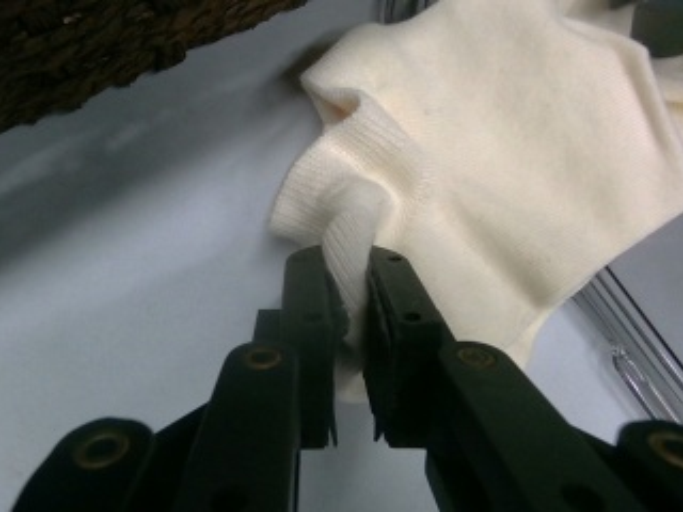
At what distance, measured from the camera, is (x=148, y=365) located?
0.330 ft

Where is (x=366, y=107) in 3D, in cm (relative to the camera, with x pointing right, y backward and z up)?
(0.5, -9.9, 3.1)

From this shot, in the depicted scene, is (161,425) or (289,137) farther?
(289,137)

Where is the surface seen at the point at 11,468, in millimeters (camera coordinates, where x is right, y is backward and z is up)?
(-67, -88, -43)

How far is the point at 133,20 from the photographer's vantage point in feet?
0.320

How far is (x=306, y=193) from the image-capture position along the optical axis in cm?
9.7

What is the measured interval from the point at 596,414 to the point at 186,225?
11.9 cm

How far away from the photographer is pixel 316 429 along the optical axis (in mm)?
72

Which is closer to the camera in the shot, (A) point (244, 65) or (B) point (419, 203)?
(B) point (419, 203)

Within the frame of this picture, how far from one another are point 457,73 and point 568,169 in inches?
1.33

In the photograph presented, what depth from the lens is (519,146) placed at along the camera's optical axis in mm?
110

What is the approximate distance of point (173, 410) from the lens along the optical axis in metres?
0.100

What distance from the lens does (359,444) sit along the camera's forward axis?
10.9 cm

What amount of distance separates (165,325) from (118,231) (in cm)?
2.5

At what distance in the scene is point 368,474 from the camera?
108mm

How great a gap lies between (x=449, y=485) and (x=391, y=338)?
22mm

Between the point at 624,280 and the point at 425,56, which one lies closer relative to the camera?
the point at 425,56
